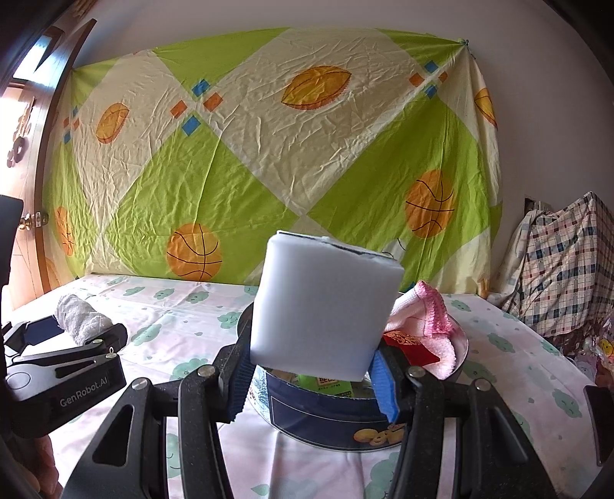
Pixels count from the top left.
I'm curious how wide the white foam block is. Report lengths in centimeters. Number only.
5.2

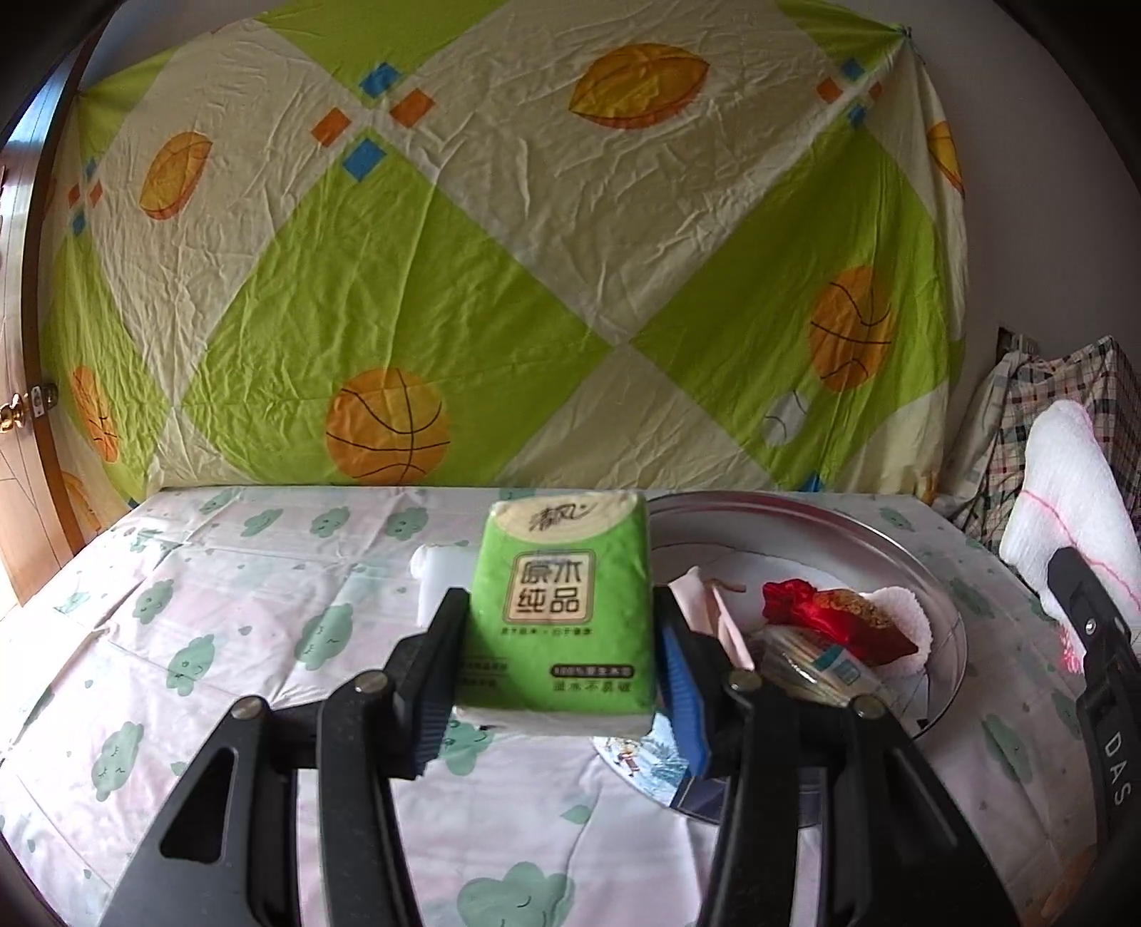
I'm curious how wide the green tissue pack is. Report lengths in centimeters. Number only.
4.5

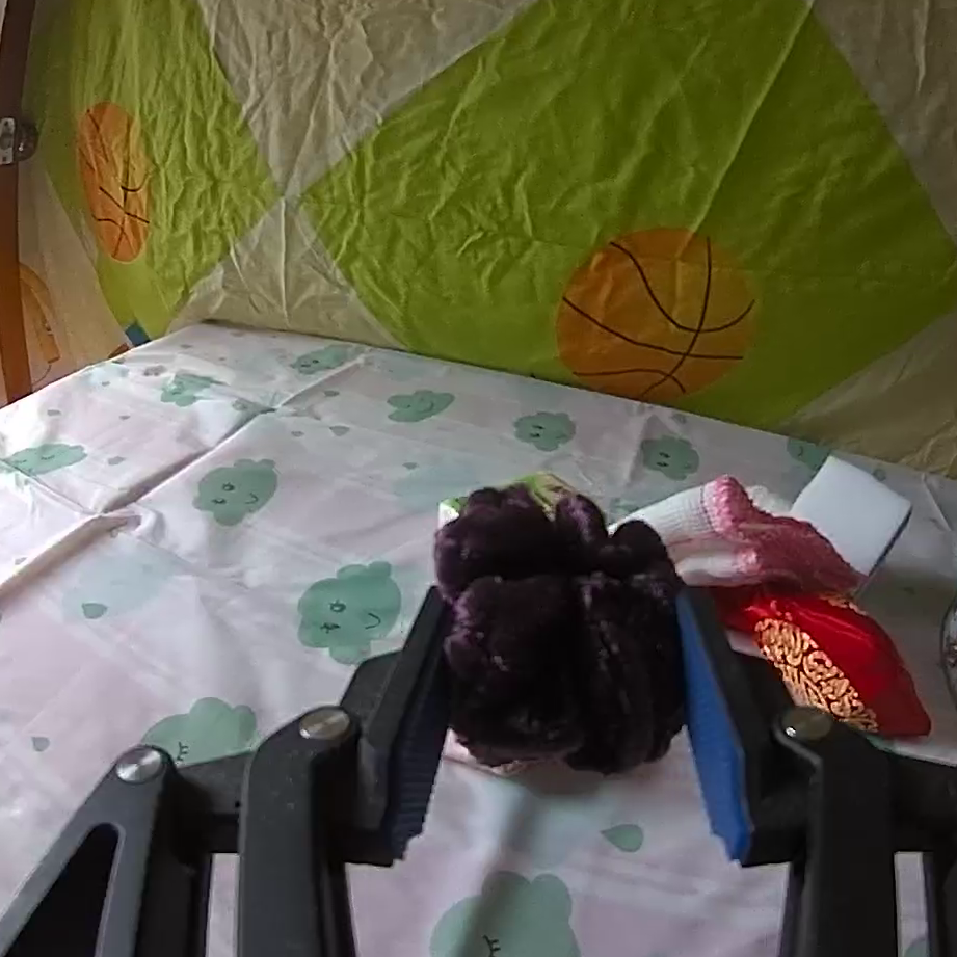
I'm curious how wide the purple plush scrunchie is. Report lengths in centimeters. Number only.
3.9

